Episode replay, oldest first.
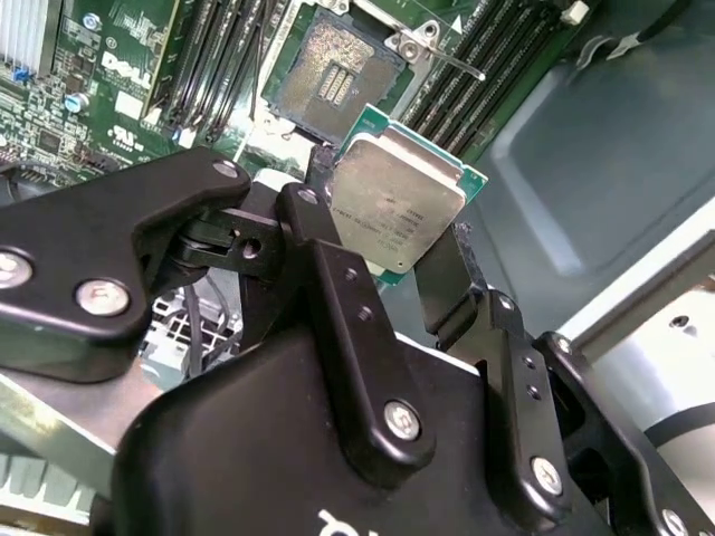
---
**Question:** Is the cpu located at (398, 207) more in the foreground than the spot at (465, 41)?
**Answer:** Yep

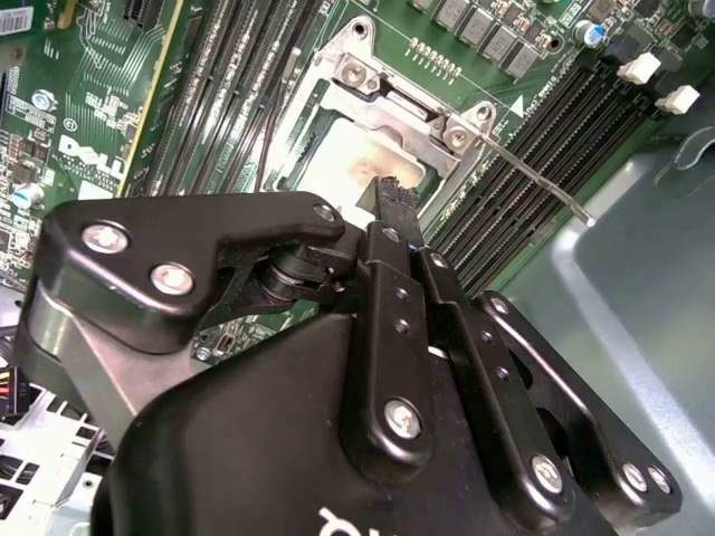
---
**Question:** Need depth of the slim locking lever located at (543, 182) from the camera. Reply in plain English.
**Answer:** It's about 0.185 metres away.

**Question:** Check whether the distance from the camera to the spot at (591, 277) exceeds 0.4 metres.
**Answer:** Nope

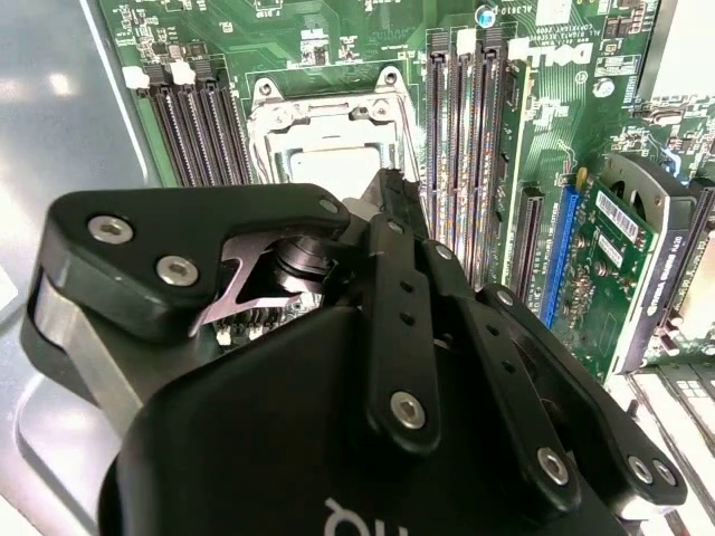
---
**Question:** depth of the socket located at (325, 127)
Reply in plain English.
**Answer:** Roughly 0.199 metres from the viewpoint.

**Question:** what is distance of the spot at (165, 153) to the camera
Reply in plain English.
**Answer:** Maybe 0.214 metres.

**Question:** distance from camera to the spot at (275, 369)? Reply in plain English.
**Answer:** Depth: 0.073 metres.

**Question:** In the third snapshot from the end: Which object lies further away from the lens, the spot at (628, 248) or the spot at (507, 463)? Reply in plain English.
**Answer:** The spot at (628, 248) is more distant.

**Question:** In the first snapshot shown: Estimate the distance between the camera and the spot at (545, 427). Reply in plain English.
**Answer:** It's about 0.083 metres away.

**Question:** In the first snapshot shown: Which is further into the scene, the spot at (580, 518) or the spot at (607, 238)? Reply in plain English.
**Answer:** I'd go with the spot at (607, 238).

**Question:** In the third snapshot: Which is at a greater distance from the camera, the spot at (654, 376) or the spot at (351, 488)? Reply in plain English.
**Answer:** The spot at (654, 376).

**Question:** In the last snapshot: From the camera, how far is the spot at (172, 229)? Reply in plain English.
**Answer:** Estimated at 0.083 metres.

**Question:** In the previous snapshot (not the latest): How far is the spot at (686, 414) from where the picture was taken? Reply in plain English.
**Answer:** The camera is 0.123 metres from the spot at (686, 414).

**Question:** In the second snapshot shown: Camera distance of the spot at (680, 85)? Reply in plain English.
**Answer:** 0.150 metres.

